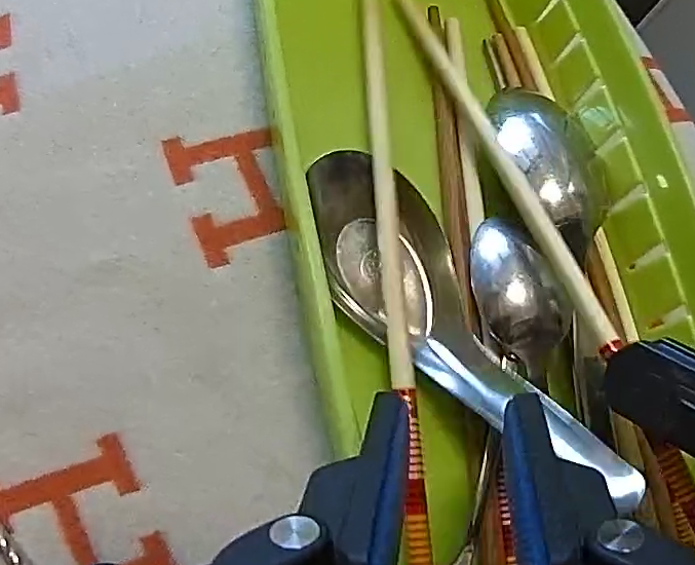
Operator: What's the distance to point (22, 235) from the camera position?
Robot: 16.8 cm.
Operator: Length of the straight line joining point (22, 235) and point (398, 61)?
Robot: 13.8 cm.
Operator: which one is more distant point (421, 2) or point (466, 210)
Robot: Point (421, 2).
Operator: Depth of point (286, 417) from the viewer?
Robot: 16.8 cm.
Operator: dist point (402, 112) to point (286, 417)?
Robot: 10.5 cm.
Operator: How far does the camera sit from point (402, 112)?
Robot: 20.5 cm.
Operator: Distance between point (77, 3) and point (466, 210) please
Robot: 15.5 cm.
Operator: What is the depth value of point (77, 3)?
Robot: 19.6 cm.
